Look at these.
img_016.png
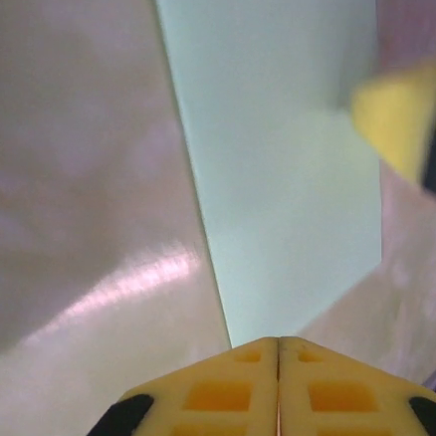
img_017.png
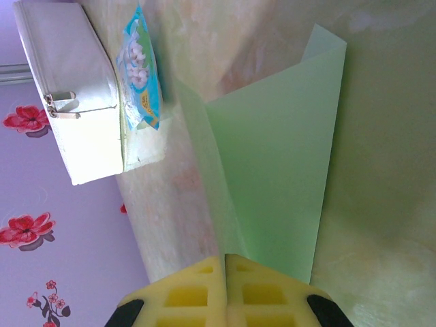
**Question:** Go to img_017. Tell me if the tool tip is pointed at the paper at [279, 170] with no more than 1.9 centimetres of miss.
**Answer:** no

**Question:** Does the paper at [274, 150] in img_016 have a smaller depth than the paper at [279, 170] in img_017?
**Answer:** no

